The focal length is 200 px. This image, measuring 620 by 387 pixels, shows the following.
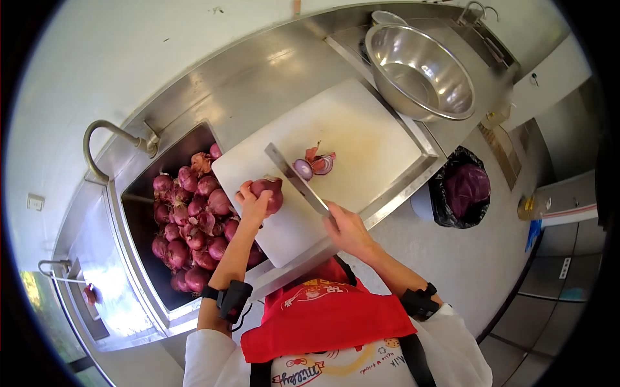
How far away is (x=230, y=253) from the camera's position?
0.331 m

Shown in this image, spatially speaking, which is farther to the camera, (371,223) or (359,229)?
(371,223)

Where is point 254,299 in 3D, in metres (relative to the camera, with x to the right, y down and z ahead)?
(-0.156, 0.336, 0.481)

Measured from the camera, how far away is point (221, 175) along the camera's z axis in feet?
1.733

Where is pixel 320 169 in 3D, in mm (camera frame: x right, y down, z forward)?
(30, -33, 533)

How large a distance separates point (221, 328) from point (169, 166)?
689mm

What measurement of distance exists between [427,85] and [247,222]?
0.805m

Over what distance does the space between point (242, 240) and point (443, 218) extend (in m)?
1.023

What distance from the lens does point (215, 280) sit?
0.297 meters

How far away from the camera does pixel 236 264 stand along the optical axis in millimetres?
328

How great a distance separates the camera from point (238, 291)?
0.902 ft

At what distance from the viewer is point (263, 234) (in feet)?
1.658

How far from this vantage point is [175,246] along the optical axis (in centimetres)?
55.7

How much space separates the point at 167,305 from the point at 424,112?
108.2cm

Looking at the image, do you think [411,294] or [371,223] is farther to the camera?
[371,223]

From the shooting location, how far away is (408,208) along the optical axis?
1.390 meters

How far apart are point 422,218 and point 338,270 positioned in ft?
3.635

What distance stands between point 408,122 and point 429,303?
55.7cm

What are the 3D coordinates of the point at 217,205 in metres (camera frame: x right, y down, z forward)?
(-0.297, 0.076, 0.596)

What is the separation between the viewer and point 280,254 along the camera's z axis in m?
0.493
